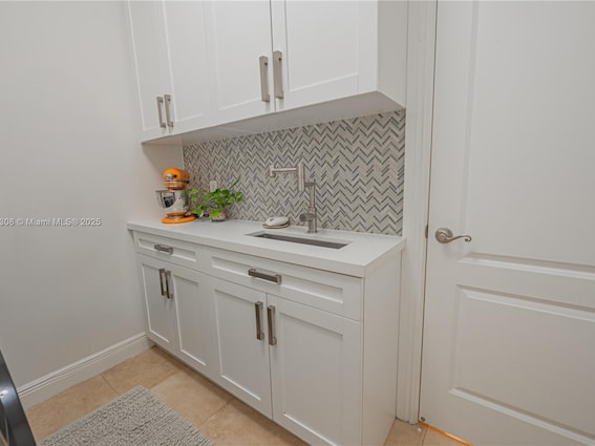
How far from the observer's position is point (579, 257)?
0.95m

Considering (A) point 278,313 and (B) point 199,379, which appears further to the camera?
(B) point 199,379

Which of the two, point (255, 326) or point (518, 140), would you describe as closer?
point (518, 140)

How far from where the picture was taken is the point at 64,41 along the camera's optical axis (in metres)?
1.59

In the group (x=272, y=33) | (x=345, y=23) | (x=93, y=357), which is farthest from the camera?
(x=93, y=357)

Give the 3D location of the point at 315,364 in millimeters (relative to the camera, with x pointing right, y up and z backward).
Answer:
(67, -526, -1100)

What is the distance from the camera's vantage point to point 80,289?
174 cm

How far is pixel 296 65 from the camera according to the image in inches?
43.3

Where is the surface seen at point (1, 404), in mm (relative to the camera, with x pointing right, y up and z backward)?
(-607, -373, -620)

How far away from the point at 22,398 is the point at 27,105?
1489 mm

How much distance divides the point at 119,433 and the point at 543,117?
2.12 m

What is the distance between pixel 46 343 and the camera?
5.37 feet

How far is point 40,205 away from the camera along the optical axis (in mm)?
1568

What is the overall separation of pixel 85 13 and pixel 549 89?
2207 mm

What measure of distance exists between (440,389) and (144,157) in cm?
211

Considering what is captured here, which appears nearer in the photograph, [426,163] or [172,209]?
[426,163]

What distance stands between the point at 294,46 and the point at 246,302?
1032mm

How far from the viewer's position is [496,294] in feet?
3.63

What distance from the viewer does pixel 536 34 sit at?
3.06 feet

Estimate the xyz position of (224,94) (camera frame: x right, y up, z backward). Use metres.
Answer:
(-0.33, 0.58, -1.36)

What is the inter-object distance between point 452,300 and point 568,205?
51cm

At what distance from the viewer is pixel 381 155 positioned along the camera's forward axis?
1284mm

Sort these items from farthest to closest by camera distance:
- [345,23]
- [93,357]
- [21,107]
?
[93,357] > [21,107] > [345,23]
